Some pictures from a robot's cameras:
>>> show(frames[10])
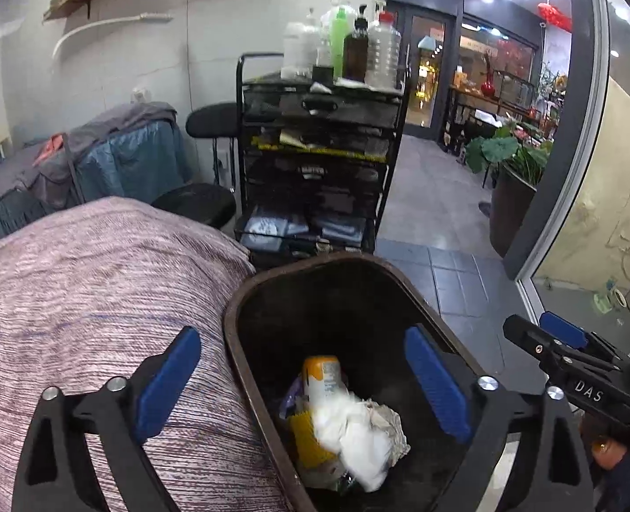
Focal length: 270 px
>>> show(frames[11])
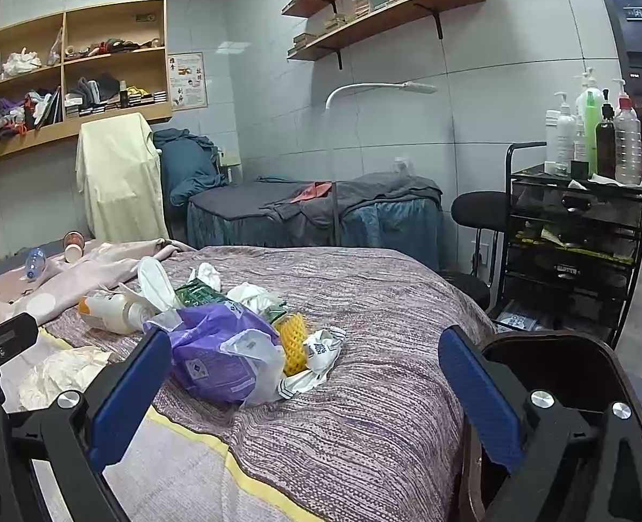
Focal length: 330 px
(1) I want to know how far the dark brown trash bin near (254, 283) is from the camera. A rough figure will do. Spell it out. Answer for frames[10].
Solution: twenty-nine centimetres
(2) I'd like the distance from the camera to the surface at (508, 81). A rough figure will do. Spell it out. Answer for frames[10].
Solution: two hundred fifty-seven centimetres
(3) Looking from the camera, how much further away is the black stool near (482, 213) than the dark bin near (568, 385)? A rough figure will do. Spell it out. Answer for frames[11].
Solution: sixty-seven centimetres
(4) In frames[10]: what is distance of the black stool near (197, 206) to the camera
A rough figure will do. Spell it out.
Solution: seventy-eight centimetres
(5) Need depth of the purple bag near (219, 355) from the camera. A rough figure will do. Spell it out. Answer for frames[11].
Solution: twenty-seven centimetres
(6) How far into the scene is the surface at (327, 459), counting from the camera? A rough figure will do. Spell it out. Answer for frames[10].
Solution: thirty-three centimetres
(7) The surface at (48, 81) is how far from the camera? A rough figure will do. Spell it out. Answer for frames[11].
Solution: one hundred thirty-three centimetres
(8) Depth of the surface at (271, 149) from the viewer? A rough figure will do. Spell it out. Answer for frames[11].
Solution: two hundred fifty-five centimetres
